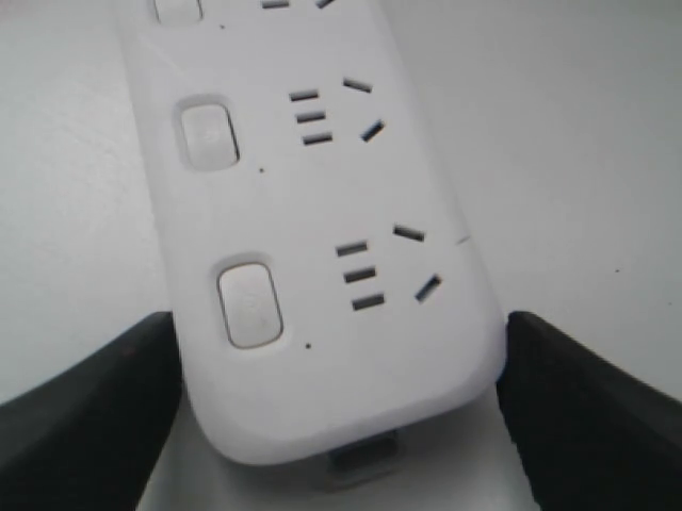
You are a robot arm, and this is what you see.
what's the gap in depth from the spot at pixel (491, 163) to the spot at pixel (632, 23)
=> ~2.9 cm
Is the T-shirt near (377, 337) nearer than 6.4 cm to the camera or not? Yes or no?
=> I'd need a view that shows the T-shirt, and this one doesn't.
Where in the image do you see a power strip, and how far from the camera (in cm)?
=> (319, 201), 10.8 cm
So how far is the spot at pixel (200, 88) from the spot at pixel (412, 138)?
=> ~4.8 cm
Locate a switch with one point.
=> (248, 305)
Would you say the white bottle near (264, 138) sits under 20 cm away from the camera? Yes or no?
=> This photo doesn't show any white bottle.
